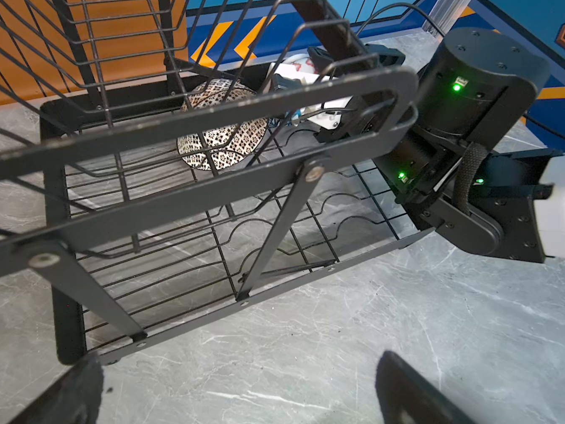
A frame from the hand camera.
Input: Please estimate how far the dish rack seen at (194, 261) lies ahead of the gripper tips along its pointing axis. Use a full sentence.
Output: The forward offset of the dish rack seen at (194, 261) from the gripper's fingertips along the gripper's pointing direction is 21.2 cm.
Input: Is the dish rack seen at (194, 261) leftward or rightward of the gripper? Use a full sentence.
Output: Aligning the TCP with the dish rack seen at (194, 261) requires a shift to the left.
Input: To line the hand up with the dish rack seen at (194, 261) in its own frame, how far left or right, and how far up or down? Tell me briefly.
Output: It's 5.3 cm left and 11.7 cm down.
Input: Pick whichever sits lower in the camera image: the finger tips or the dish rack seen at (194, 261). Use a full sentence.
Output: In the camera image, the finger tips appear lower than the dish rack seen at (194, 261).
